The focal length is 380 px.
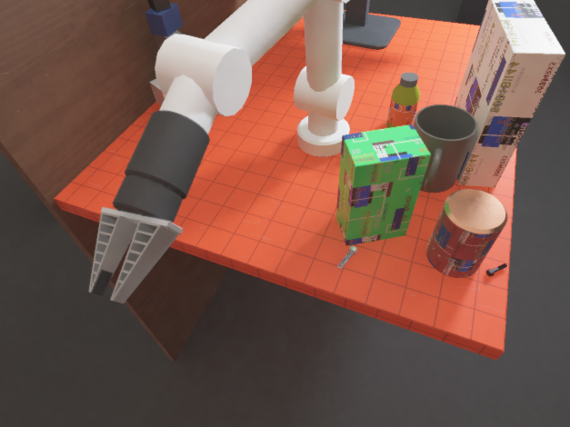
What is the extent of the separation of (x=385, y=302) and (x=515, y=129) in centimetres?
31.3

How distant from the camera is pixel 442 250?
0.511 metres

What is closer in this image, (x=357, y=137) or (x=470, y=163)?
(x=357, y=137)

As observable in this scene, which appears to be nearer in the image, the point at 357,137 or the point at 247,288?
the point at 357,137

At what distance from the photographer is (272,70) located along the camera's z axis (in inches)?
36.25

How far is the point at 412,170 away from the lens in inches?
18.81

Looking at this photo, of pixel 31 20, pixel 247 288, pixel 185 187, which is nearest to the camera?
pixel 185 187

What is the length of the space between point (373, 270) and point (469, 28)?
803 millimetres

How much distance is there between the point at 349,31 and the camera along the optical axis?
1006 mm

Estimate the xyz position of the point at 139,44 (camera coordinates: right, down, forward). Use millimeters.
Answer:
(-292, -340, 772)

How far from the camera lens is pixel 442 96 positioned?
0.815m

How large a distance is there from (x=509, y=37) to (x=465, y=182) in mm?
229

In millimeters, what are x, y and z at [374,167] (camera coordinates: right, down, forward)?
(108, -55, 463)

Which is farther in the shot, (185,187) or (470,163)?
(470,163)

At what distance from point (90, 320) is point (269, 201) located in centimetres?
110.3

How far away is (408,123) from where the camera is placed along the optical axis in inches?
28.65

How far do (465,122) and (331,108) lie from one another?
21.2cm

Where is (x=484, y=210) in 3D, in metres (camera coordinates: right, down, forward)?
(0.246, -0.004, 0.473)

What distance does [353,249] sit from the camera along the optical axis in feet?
1.847

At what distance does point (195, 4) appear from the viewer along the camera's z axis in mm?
901

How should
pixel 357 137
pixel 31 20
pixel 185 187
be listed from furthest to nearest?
pixel 31 20 → pixel 357 137 → pixel 185 187

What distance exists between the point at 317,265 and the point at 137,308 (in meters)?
0.648

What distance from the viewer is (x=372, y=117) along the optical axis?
30.78 inches
